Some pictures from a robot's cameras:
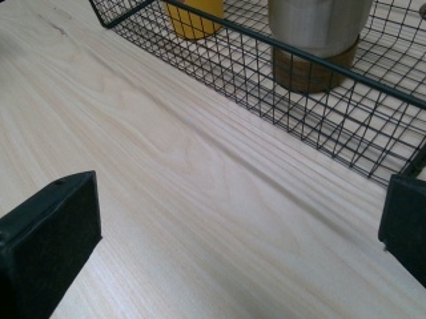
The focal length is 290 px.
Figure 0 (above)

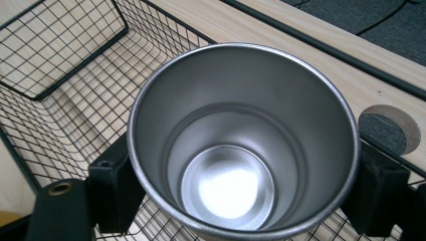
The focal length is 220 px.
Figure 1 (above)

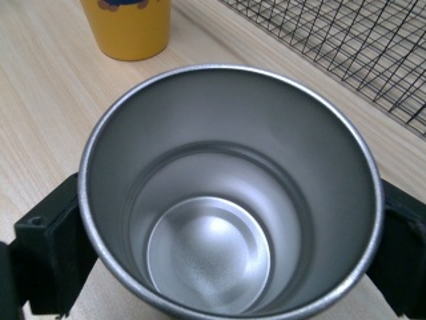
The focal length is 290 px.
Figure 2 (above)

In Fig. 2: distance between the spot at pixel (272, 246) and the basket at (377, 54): 22 centimetres
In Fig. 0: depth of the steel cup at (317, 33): 20 centimetres
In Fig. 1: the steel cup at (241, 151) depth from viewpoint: 13 centimetres
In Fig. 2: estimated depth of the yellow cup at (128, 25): 19 centimetres
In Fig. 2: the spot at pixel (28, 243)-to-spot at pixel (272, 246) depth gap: 5 centimetres
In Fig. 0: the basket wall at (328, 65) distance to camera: 15 centimetres
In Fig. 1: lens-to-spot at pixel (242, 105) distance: 11 centimetres
